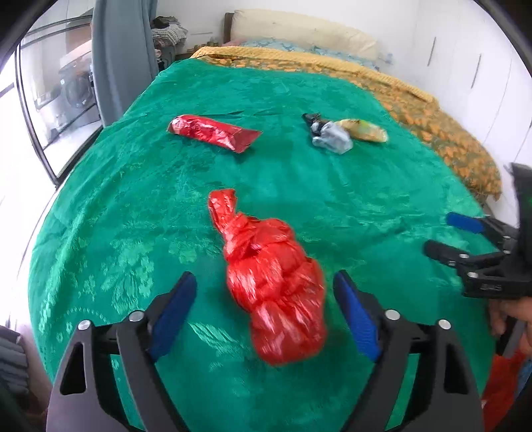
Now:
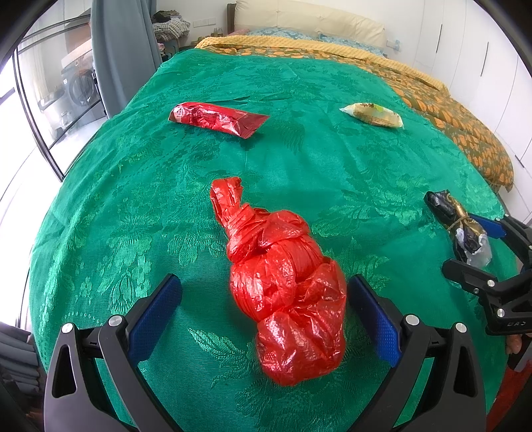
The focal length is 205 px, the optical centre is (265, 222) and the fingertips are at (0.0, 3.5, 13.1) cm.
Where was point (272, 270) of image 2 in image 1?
[263, 268]
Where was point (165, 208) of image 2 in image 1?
[166, 214]
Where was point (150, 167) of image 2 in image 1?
[151, 175]
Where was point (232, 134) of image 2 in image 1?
[226, 148]
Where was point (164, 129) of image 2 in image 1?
[163, 139]
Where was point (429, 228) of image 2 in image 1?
[406, 235]
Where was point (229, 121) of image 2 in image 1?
[225, 135]
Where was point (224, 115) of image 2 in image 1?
[221, 129]
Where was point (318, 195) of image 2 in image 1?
[303, 205]
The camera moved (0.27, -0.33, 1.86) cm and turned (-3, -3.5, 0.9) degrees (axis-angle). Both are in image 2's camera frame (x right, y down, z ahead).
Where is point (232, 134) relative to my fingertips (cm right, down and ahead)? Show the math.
Same point in image 1: (226, 148)
Lens distortion: small
With the camera's turn undone = (226, 148) rotated by (3, 3.5, -0.9) degrees = (237, 137)
Parallax in x = 237 − 232 = 5 px, too small to triangulate
Depth ≈ 18.6 cm
Right of the camera ≈ -3.3 cm
Down from the camera ≈ -8.7 cm
From the fingertips = (right, down, depth) − fingertips = (-3.3, -8.7, 18.6) − (0.0, 3.5, 13.1) = (-3.3, -12.2, 5.5) cm
Would the fingertips close on that exact spot? no
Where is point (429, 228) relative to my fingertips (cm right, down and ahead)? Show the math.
Same point in image 1: (406, 235)
Lens distortion: too large to triangulate
Depth ≈ 13.8 cm
Right of the camera ≈ 14.6 cm
Down from the camera ≈ 0.5 cm
From the fingertips = (right, down, depth) − fingertips = (14.6, 0.5, 13.8) − (0.0, 3.5, 13.1) = (14.6, -3.0, 0.7) cm
Would the fingertips close on that exact spot? no
